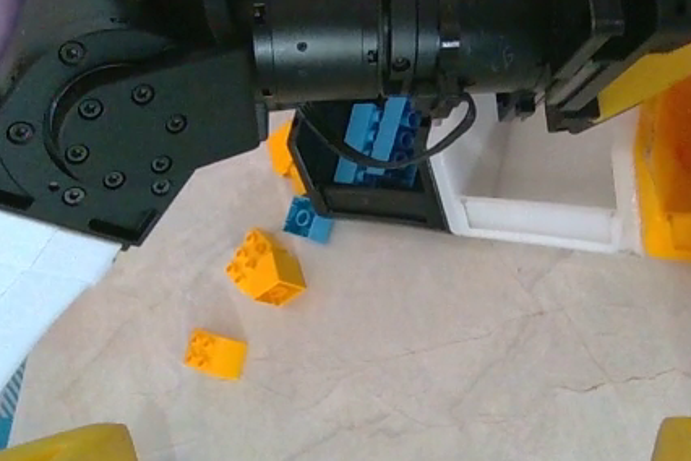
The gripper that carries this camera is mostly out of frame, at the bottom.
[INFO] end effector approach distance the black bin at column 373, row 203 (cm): 33.9
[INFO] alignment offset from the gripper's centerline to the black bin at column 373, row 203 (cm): left 0.9, down 12.0
